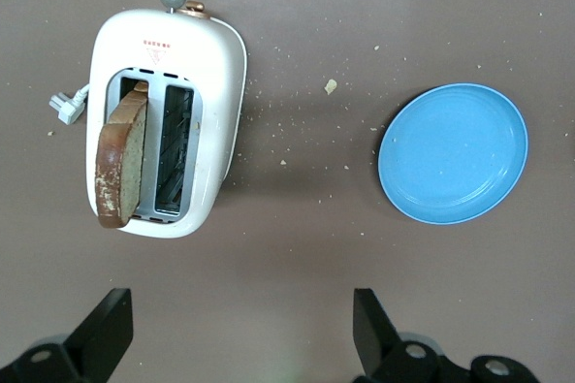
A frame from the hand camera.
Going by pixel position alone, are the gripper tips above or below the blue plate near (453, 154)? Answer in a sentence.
The gripper tips appear below the blue plate near (453, 154) in the picture.

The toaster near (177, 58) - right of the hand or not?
nope

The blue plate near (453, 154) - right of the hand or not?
yep

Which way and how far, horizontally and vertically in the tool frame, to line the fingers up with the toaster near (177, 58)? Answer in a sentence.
To center the toaster near (177, 58) on the tool axis, the gripper moves 0.068 meters to the left and 0.131 meters up.

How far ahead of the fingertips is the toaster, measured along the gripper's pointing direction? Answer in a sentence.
To be level with the toaster, the gripper must still advance 0.175 meters.

